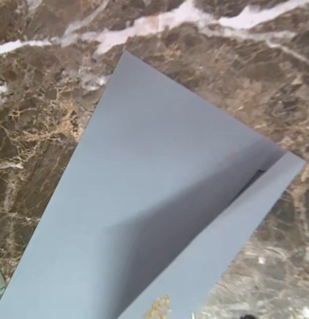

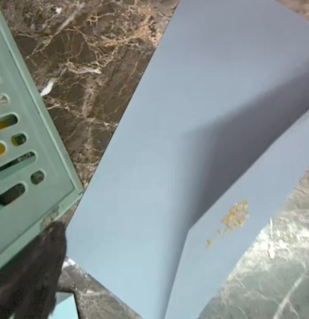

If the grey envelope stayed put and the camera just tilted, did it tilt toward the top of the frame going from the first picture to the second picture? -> no
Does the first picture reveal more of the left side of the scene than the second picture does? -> no
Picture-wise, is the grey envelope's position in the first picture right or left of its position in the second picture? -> left
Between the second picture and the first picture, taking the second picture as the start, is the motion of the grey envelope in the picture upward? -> no
